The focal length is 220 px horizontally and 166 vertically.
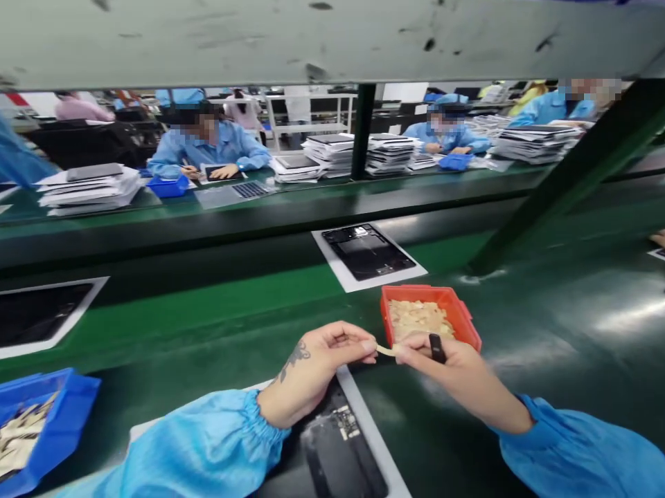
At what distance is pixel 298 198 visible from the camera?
1.053 metres

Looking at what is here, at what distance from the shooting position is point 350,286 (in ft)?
1.577

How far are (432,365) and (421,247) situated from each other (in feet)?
1.416

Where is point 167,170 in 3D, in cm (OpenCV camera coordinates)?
(-79.9, -50.7, 103.1)

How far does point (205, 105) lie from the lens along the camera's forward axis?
94.4 cm

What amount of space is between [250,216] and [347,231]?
0.632 metres

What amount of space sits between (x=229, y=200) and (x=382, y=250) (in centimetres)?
62.9

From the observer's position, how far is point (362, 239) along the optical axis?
62.5 cm

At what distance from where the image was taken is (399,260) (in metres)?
0.554

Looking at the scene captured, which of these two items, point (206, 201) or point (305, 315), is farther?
point (206, 201)

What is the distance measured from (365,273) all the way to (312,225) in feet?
0.879

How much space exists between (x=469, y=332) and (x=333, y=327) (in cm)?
22.3

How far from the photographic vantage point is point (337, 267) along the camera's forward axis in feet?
1.730

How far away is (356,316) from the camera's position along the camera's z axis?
1.356ft

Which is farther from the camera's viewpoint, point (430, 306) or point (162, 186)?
point (162, 186)

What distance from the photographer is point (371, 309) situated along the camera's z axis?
0.426 metres

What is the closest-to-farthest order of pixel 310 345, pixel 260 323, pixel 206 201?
pixel 310 345, pixel 260 323, pixel 206 201

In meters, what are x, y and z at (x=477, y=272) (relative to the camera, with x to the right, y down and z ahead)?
(0.325, 0.069, 0.503)

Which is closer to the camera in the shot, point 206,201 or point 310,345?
point 310,345

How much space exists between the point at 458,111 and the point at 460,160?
0.613m

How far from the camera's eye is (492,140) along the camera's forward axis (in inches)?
54.41

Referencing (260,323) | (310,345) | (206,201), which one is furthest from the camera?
(206,201)

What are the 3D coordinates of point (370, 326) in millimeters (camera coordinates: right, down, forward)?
(66, 182, 392)
